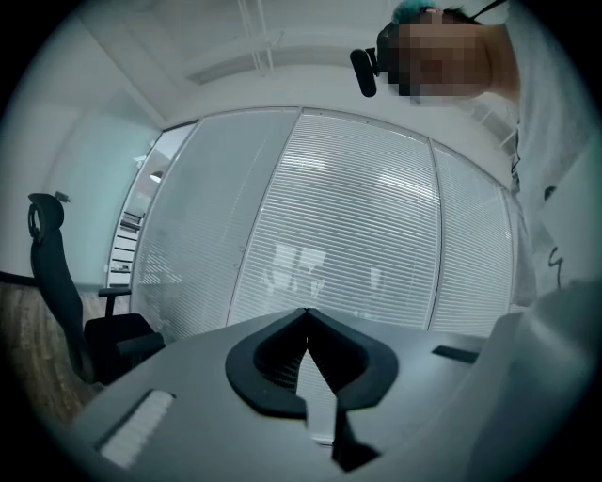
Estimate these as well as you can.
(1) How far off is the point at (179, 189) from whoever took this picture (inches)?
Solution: ~36.2 inches
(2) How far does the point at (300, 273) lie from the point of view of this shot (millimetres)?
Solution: ~700 millimetres
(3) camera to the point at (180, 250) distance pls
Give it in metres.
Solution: ~0.802 metres
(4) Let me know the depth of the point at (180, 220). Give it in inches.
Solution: ~33.6 inches
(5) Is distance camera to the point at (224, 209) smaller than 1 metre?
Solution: yep
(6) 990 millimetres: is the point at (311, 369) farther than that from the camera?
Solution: nope
